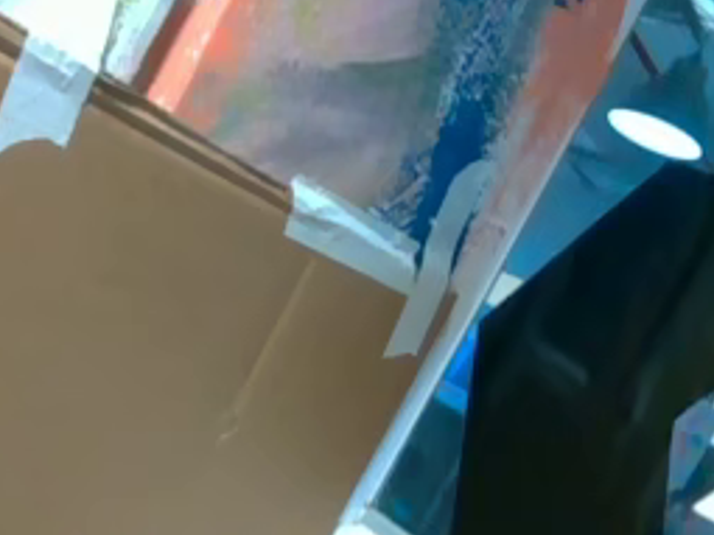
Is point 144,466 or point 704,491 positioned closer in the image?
point 144,466

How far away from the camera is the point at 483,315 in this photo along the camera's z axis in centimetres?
90.7

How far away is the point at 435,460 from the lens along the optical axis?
88.7cm

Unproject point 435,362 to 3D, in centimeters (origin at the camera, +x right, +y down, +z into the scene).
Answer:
(7.4, 9.4, 90.4)

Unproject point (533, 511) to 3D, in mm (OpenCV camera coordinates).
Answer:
(155, 218, 825)

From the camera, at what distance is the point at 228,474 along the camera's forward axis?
2.414ft

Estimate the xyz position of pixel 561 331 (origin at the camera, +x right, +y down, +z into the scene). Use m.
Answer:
(0.184, 0.060, 0.862)

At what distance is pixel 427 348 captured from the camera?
890 mm

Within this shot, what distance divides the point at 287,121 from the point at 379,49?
0.099 m

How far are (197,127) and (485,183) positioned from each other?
0.344 meters

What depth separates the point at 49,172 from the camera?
1.706 ft

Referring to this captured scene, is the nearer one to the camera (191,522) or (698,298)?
(191,522)

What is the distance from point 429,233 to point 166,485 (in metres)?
0.318

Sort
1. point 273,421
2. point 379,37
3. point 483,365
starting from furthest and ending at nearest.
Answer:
1. point 483,365
2. point 273,421
3. point 379,37

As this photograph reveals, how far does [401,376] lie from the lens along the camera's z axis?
0.873m

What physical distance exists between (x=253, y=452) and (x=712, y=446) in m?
0.371

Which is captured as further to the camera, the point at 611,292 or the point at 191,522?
the point at 611,292

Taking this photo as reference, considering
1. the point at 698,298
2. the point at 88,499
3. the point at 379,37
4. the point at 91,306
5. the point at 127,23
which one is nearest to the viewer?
the point at 127,23

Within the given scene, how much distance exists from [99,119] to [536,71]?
45.2 centimetres

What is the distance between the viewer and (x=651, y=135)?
87.4 centimetres

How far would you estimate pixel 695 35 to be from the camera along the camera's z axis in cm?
88.4

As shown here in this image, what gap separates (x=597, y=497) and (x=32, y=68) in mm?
581

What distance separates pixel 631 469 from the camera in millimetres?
793
